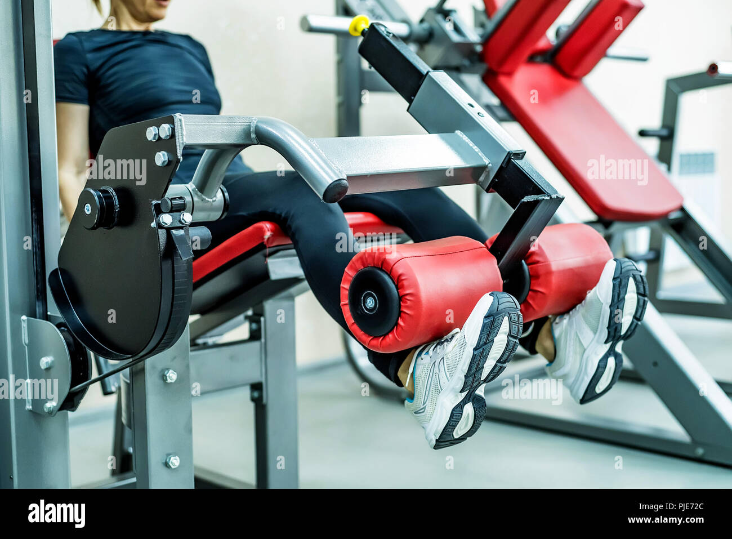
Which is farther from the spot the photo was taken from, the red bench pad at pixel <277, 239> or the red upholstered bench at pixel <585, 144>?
red upholstered bench
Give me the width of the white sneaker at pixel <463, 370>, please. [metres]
0.11
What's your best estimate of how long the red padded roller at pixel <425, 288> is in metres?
0.24
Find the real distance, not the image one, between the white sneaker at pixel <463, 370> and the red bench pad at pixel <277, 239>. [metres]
0.44
